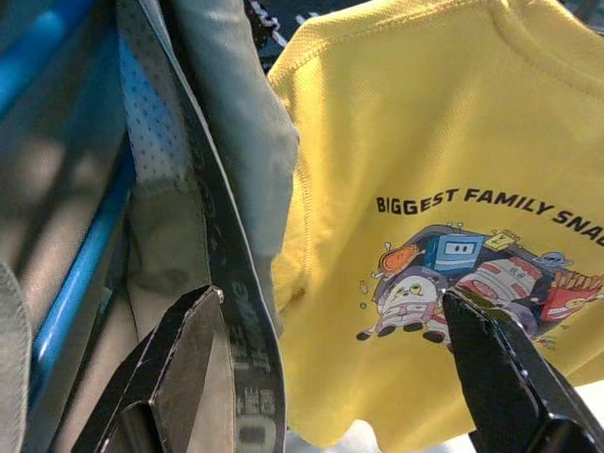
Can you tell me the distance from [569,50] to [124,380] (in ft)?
0.871

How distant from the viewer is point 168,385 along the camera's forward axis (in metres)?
0.076

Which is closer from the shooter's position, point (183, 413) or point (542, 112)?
point (183, 413)

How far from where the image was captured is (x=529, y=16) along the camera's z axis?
0.209 metres

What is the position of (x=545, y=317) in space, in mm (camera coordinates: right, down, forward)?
(240, 91, 380)

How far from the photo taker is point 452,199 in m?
0.304

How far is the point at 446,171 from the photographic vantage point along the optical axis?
282 mm

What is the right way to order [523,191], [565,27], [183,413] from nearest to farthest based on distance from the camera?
[183,413]
[565,27]
[523,191]

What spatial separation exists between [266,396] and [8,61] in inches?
5.36

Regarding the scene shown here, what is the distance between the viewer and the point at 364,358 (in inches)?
17.73

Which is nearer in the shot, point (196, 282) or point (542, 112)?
point (196, 282)

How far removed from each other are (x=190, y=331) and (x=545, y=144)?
0.268 metres

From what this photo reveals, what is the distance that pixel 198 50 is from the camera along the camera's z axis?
0.101 m

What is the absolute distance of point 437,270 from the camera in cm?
36.5

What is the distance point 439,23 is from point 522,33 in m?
0.047

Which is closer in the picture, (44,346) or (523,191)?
(44,346)

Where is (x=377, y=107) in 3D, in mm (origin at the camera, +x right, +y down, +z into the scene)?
(46, -78, 250)

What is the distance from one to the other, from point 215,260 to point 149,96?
0.195 ft

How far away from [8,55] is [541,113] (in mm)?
271

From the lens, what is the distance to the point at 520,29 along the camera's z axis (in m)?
0.214

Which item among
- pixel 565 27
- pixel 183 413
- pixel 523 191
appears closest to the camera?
pixel 183 413

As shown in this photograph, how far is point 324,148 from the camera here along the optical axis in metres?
0.265

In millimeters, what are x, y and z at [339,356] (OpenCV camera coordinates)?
(38, 149, 440)
